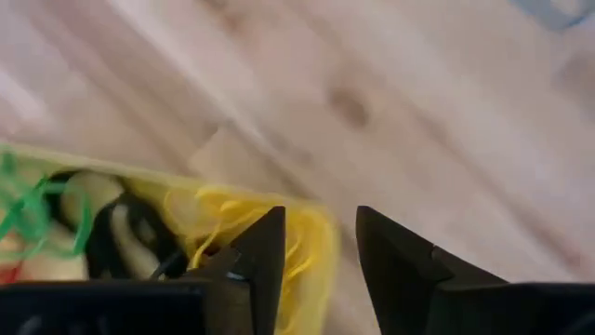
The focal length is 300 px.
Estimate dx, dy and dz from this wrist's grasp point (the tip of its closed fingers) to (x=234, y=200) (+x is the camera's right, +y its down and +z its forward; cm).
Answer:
(-5.5, 0.2, 9.7)

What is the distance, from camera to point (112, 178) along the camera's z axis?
205 mm

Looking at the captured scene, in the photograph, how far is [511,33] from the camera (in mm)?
212

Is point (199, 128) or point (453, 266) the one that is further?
point (199, 128)

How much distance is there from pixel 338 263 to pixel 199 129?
0.444ft

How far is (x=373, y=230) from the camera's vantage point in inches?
3.39

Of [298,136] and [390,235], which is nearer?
[390,235]

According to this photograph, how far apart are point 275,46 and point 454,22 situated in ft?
0.419

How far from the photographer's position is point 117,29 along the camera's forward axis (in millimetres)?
209

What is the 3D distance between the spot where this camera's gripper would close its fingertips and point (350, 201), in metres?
0.105

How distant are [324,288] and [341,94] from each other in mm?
136

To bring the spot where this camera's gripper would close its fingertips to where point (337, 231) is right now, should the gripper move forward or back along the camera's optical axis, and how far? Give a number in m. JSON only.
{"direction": "forward", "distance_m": 0.101}

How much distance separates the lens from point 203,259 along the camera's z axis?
192 millimetres

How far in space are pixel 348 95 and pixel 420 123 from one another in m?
0.055

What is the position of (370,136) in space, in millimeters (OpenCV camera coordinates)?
(50, -24, 211)

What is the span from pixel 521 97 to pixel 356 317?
19.6 cm

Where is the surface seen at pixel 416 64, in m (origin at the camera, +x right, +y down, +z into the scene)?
(0.082, -0.074, 0.211)

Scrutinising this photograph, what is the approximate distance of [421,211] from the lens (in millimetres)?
212

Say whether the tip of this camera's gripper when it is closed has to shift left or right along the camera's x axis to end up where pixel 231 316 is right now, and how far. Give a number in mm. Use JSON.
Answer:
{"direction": "left", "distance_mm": 20}

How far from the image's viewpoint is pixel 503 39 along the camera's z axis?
0.695ft

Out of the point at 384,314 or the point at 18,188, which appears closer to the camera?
the point at 384,314

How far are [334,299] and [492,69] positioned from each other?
0.198 meters

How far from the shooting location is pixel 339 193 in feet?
0.692

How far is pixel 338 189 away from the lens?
21.1cm

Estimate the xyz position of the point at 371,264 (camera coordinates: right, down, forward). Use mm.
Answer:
(21, 28, 90)
